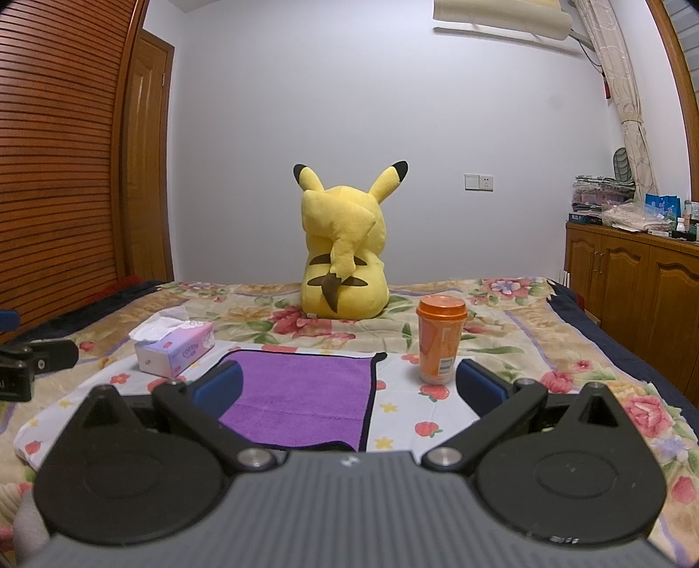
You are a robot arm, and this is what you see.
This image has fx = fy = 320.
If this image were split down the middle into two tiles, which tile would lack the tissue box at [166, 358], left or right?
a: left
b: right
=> b
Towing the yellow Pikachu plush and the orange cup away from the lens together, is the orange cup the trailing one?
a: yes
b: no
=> a
